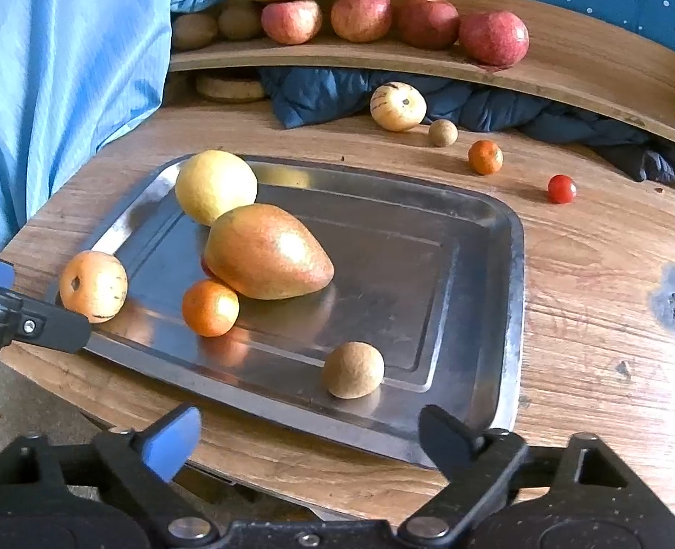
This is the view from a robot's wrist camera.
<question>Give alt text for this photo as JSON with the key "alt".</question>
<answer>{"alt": "A robot gripper in front of a tray of fruit on a wooden table, with more fruit behind it"}</answer>
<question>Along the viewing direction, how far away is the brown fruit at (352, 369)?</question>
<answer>Approx. 179 millimetres</answer>
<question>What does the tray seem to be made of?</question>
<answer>The tray seems to be made of shiny metal.</answer>
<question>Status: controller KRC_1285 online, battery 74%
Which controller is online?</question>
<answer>The controller online is KRC_1285.</answer>
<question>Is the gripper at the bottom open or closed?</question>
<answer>The gripper is open, with a wide gap between its fingers.</answer>
